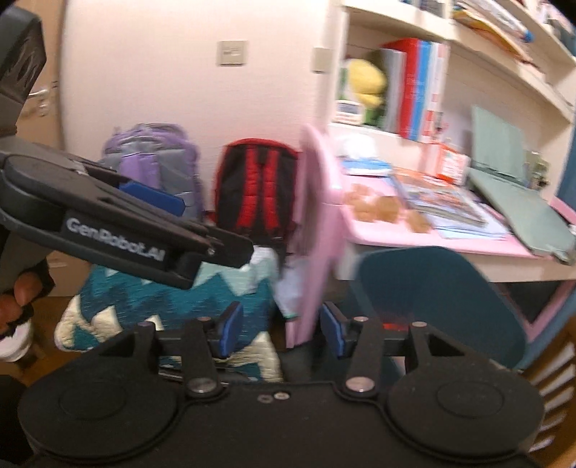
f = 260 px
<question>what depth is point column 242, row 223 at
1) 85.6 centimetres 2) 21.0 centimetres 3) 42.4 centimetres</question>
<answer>1</answer>
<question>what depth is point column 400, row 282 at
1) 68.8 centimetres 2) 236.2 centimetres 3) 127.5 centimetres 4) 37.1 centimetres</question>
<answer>4</answer>
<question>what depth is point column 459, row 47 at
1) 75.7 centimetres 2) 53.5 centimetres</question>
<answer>2</answer>
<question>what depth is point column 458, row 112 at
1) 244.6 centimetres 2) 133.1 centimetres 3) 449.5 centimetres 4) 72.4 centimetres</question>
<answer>4</answer>
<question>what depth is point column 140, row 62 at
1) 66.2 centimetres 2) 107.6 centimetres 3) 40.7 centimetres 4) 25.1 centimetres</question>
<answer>1</answer>
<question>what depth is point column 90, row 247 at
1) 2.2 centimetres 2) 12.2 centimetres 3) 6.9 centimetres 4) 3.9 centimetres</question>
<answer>3</answer>
